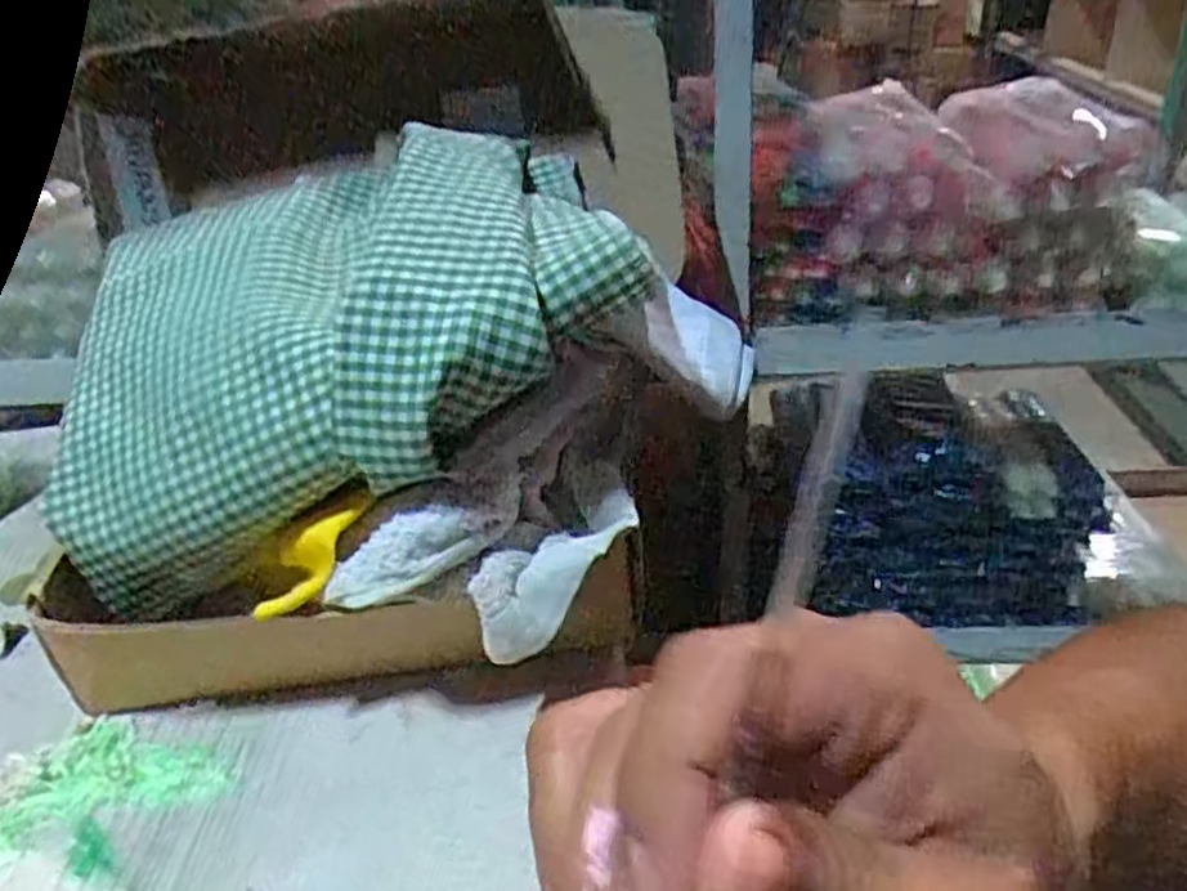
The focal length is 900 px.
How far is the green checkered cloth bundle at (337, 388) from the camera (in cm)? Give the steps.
Endpoints: (45, 525), (626, 225)
Physical size ≈ 31.7 cm
Size in the image = √((626 − 45)² + (525 − 225)²) = 654 px
Distance from the camera = focal length × physical size ÷ size in the image = 900 × 31.7 ÷ 654 = 43.6 cm
